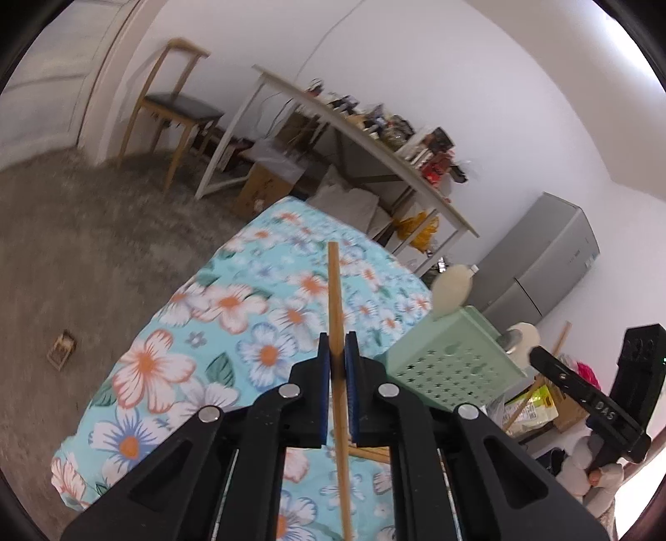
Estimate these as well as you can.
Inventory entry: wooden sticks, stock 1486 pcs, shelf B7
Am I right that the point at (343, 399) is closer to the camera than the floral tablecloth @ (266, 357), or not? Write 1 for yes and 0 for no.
1

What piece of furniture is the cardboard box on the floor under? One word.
Table

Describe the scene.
A black gripper holds a thin wooden stick over a table with a blue floral cloth and a pale green perforated basket. Behind it are a cluttered table against a white wall, a wooden chair with a dark seat, and a grey fridge. The floor is bare and grey.

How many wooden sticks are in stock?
1486 pcs

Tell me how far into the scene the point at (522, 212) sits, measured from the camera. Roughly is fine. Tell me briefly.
Around 1.91 m.

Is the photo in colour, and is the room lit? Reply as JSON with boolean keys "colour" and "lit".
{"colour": true, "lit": true}

